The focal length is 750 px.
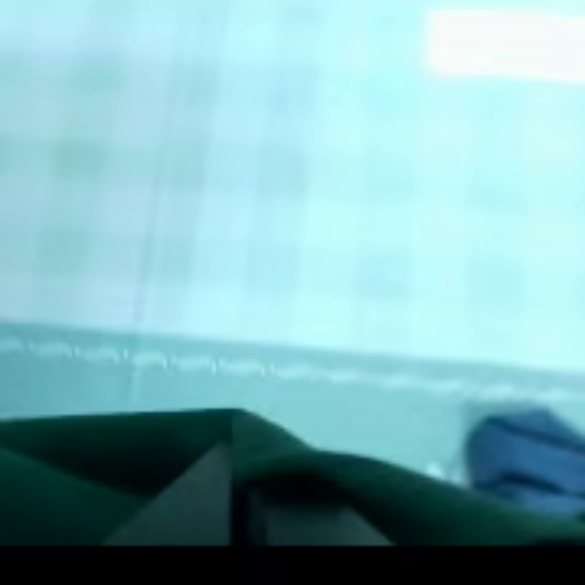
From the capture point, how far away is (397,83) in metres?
0.600

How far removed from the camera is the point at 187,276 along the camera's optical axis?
553 mm

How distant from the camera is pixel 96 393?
527mm

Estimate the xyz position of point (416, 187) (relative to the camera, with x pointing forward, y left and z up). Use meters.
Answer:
(0.578, -0.093, 0.079)

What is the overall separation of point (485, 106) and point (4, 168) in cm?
37.8

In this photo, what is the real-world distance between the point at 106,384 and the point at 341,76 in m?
0.301

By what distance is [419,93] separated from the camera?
0.598 meters

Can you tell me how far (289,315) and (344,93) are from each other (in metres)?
0.186

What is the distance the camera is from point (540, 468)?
1.673 ft

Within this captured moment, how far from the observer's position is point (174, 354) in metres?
0.535

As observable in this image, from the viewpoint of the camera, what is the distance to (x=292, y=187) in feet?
1.882

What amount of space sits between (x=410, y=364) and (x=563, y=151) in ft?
0.662

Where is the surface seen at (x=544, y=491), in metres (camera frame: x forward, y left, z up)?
(0.507, -0.166, -0.132)

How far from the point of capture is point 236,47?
0.609 metres

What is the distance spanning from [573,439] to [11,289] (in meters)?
0.414

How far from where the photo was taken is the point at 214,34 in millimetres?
615

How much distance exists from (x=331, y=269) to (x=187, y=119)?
0.551ft

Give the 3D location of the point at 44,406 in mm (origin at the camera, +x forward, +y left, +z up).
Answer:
(525, 178, -82)
